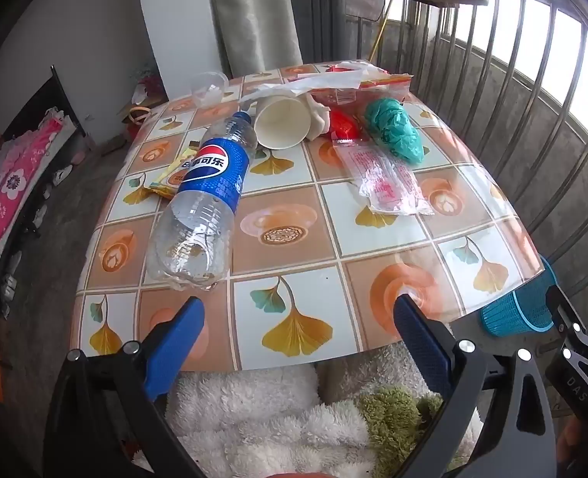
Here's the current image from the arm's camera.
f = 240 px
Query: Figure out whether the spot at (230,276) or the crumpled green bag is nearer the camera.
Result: the spot at (230,276)
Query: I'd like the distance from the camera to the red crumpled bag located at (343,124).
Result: 29.0 cm
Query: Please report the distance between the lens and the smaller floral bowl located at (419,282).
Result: no smaller floral bowl visible
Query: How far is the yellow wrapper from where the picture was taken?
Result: 27.7 cm
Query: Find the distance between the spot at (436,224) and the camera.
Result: 21.4 cm
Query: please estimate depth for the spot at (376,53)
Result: 117.8 cm
